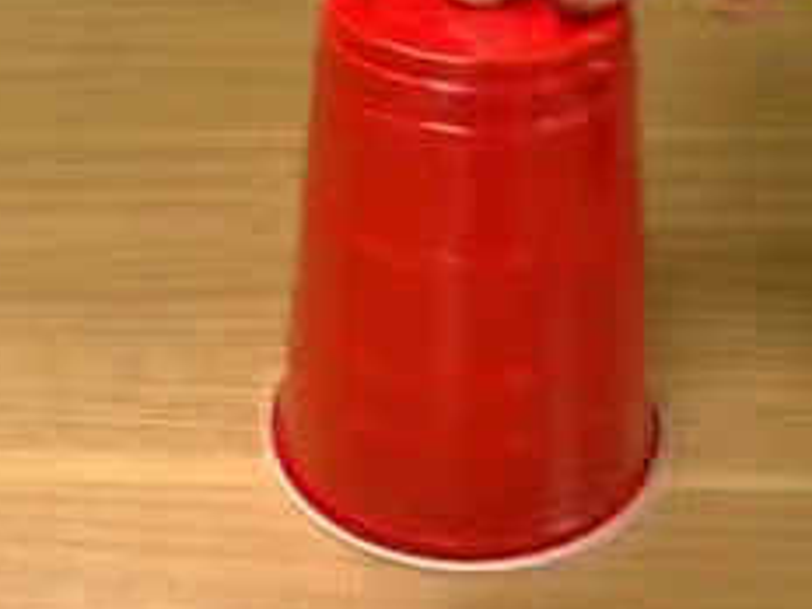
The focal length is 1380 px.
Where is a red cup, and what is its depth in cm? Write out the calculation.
Position in the image: (463, 414)
Edges: (301, 236), (642, 277)
Size in the image = √((642 − 301)² + (277 − 236)²) = 343 px
Real size ≈ 7.3 cm
Distance from the camera = focal length × real size ÷ size in the image = 1380 × 7.3 ÷ 343 = 29.4 cm
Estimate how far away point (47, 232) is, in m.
0.397
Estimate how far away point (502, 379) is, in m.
0.273
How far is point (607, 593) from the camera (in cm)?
28.9
